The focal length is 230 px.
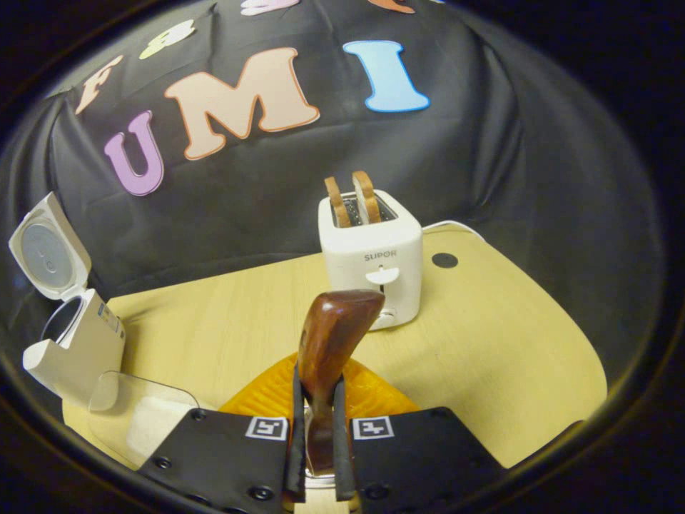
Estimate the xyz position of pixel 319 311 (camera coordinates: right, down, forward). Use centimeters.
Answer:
(-0.8, 2.3, 8.2)

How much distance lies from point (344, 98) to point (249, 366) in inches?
26.98

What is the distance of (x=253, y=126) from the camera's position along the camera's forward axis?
18.37 inches

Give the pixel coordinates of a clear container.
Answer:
(142, 414)

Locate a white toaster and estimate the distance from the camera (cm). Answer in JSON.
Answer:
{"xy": [372, 250], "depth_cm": 25.2}

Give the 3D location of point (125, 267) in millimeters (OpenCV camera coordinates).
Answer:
(-765, 35, 537)

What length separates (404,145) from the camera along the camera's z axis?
507 mm

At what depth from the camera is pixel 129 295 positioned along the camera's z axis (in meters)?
0.51

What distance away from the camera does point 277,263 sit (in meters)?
0.55

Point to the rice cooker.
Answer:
[85, 343]

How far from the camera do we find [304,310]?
1.304 feet

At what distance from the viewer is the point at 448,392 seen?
21.8cm

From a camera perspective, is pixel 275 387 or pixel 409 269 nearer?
pixel 275 387

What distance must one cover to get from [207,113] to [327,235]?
1.736ft

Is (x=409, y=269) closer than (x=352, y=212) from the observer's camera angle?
Yes

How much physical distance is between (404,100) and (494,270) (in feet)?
1.67

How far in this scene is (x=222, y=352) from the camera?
32.0 centimetres

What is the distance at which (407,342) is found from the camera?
0.30 metres

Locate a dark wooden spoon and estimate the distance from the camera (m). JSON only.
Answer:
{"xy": [335, 328], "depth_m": 0.081}

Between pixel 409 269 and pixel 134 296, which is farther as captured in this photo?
pixel 134 296

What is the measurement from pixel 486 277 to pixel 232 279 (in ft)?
1.85

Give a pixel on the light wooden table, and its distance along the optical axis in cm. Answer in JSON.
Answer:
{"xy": [506, 343], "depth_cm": 25.4}
